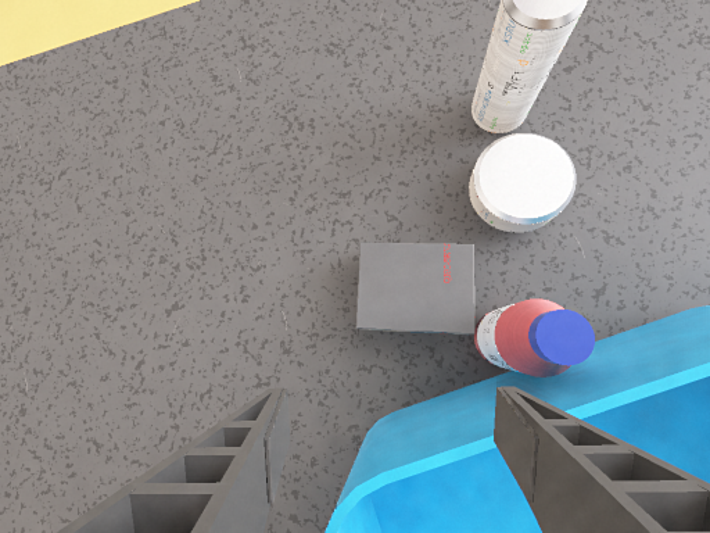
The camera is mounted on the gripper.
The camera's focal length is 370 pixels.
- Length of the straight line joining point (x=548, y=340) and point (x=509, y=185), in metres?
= 0.16
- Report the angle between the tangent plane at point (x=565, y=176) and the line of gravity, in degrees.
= 89
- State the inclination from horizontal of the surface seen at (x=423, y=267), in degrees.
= 0
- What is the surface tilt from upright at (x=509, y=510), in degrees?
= 90
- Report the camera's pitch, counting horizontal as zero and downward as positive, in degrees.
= 77
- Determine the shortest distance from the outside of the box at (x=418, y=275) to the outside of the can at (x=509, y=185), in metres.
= 0.03
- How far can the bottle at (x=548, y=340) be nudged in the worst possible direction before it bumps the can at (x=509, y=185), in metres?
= 0.07
